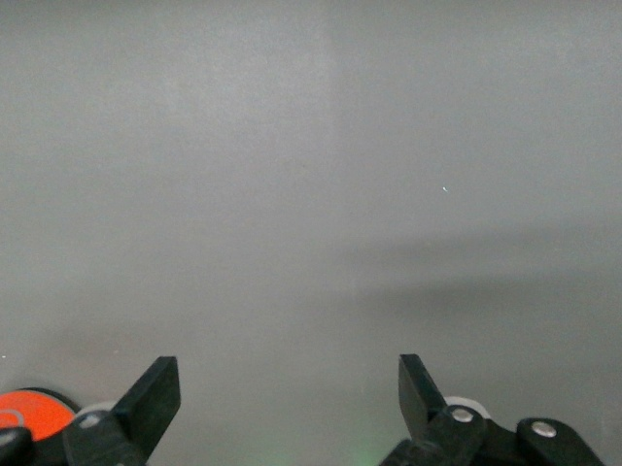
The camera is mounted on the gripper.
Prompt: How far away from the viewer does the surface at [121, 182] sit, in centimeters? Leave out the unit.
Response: 53.2

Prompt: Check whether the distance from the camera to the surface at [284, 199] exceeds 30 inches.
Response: no

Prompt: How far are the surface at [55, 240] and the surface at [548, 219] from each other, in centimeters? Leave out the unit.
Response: 70.6

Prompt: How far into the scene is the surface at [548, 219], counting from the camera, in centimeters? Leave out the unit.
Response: 50.8

